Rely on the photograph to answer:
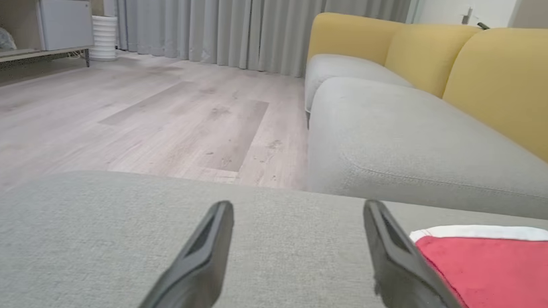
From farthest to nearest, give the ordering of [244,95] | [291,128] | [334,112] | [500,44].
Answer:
[244,95] → [291,128] → [500,44] → [334,112]

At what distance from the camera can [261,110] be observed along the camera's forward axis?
7.009 feet

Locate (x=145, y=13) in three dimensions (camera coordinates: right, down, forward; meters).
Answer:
(-1.287, -1.410, 3.509)

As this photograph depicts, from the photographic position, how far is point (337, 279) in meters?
0.251

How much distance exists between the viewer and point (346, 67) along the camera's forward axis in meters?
1.988

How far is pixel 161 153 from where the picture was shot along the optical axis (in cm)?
135.4

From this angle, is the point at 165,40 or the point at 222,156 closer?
the point at 222,156

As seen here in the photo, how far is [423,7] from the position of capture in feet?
9.435

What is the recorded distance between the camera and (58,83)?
2.159 meters

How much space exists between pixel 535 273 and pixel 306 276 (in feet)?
0.570

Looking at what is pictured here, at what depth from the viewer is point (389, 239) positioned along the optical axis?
3.24 inches

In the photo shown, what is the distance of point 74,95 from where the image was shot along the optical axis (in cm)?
193.9

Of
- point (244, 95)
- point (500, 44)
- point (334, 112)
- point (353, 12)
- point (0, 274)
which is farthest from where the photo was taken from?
point (353, 12)

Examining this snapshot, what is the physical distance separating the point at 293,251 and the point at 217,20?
3.564 meters

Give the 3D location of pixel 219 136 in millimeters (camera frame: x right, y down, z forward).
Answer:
(-261, -83, 1621)

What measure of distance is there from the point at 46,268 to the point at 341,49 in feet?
9.215

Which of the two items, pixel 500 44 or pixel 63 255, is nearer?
pixel 63 255

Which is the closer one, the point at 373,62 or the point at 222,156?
the point at 222,156

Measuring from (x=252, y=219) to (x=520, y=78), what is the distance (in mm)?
1088

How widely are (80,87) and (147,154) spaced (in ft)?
3.679

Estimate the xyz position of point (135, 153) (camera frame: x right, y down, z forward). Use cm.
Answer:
(-54.1, 0.1, 132.9)

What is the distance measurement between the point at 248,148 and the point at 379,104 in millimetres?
682

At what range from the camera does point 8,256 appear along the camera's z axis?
10.17 inches
